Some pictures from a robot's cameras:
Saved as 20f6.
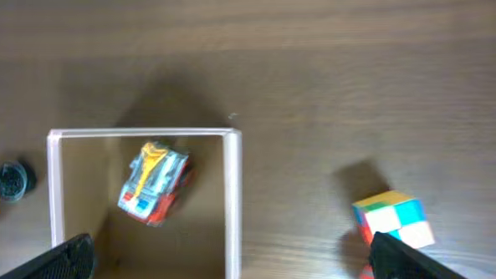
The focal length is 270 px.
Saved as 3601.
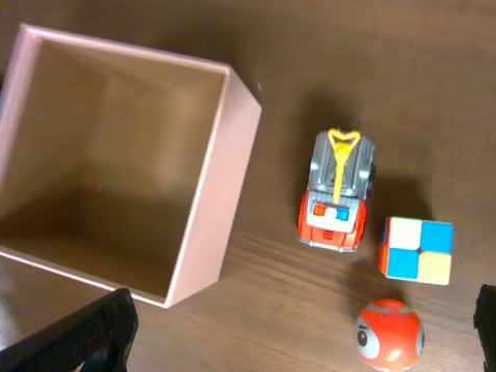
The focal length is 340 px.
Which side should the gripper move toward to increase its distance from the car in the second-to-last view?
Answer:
Right
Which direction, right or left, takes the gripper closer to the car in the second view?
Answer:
Right
